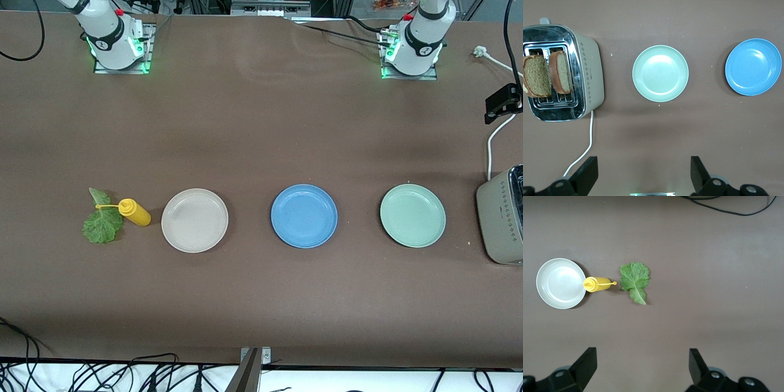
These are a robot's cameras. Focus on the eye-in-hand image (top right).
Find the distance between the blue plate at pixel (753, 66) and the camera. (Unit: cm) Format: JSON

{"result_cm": 56.4}

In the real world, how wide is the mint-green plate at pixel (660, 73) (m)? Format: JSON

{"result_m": 0.200}

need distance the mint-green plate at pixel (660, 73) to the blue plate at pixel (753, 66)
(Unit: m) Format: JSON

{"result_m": 0.336}

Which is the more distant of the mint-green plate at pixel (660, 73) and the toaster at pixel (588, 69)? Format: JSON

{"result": "mint-green plate"}

